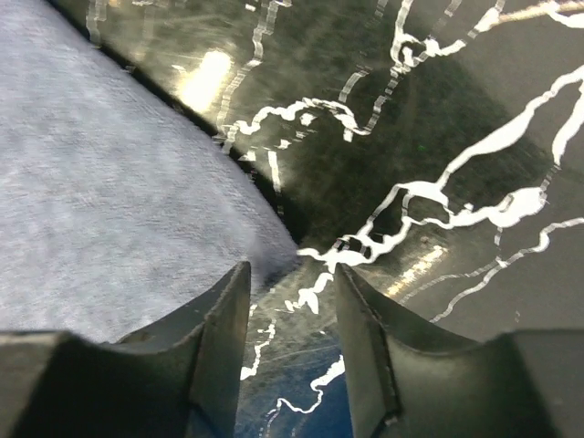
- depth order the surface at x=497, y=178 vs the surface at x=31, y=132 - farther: The surface at x=31, y=132.
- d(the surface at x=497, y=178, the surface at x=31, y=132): 20.7 centimeters.
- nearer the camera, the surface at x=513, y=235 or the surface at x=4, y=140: The surface at x=513, y=235.
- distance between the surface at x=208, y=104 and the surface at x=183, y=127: 1.5 centimeters.
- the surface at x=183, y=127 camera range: 15.3 centimeters.
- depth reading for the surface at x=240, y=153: 15.2 centimeters.
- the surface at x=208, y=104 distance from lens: 14.7 centimeters.
